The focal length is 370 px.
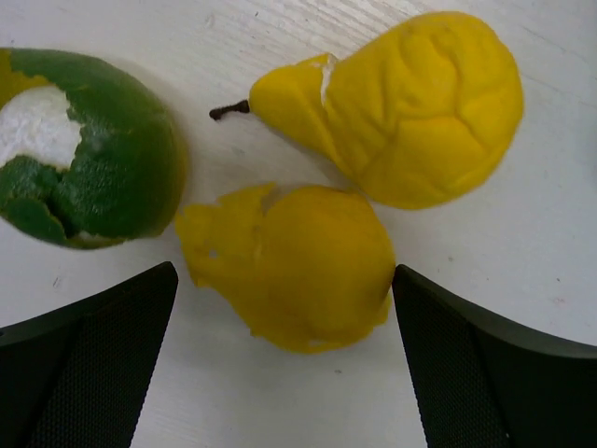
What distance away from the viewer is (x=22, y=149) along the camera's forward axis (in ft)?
0.367

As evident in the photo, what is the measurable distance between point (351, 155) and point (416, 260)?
0.082m

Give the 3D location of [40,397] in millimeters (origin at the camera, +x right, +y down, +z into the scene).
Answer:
(-52, 33, 72)

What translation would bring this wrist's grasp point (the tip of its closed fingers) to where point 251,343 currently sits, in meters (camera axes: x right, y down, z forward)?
(-0.020, 0.046, 0.053)

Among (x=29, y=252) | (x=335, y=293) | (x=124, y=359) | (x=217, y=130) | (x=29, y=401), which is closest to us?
(x=29, y=401)

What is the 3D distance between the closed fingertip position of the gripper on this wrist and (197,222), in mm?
43

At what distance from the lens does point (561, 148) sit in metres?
0.160

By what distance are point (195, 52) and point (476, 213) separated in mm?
144

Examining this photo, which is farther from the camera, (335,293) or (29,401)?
(335,293)

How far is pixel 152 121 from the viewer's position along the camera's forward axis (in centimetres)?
12.6

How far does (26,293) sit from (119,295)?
0.131 metres

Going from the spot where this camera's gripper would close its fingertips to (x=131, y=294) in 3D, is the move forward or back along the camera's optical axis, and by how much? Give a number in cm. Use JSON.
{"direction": "back", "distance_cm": 3.9}

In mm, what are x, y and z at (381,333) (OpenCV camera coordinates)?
(45, 56, 198)

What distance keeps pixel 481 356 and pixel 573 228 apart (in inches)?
5.39

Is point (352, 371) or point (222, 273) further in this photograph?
point (352, 371)

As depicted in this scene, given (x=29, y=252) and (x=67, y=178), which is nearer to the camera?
(x=67, y=178)

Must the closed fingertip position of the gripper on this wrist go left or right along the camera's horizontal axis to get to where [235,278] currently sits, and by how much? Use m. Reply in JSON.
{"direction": "left", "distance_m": 0.019}

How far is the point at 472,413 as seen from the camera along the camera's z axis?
8.2 centimetres

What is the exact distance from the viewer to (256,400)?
0.714ft

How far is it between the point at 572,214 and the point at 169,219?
0.184m

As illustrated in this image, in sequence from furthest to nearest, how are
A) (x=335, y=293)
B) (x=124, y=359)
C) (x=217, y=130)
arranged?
(x=217, y=130) > (x=335, y=293) > (x=124, y=359)

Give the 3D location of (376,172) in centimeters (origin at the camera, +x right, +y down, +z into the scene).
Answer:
(2.6, -1.9, 12.0)

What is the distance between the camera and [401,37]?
0.330 feet

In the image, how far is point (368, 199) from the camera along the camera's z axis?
16.9 cm

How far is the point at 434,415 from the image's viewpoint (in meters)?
0.105

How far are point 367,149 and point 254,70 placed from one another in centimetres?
6.7

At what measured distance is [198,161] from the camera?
0.544 ft
